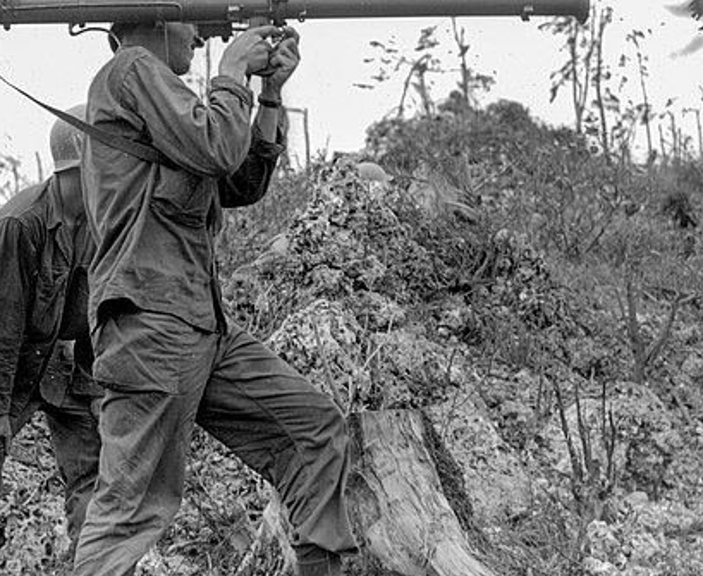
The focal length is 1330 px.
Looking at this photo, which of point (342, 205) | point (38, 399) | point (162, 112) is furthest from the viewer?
point (342, 205)

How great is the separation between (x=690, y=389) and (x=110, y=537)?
4.05 metres

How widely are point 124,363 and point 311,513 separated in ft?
2.61

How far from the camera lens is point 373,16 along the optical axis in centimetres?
483

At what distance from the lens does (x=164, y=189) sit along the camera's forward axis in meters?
4.19

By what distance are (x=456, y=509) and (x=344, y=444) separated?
40.0 inches

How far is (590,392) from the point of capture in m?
6.99

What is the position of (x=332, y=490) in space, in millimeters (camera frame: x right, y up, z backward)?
(-63, -666, -4367)

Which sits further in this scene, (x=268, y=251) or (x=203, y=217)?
(x=268, y=251)

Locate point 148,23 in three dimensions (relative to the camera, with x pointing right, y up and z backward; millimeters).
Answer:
(-688, 898, -4482)

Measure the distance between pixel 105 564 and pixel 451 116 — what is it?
6907mm

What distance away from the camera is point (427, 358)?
21.6 feet

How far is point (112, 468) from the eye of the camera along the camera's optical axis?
407 centimetres

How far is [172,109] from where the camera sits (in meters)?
4.07

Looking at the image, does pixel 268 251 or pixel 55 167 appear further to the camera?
pixel 268 251

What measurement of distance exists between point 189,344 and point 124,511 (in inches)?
22.0

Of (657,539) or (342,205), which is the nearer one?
(657,539)

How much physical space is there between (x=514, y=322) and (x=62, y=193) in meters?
2.78

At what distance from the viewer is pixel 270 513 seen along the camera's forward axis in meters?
5.04

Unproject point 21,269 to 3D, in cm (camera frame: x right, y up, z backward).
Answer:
(-129, 7, -515)

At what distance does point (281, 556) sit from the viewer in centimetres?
488

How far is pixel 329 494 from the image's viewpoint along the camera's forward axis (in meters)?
4.36

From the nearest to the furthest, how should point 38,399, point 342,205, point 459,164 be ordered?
1. point 38,399
2. point 342,205
3. point 459,164
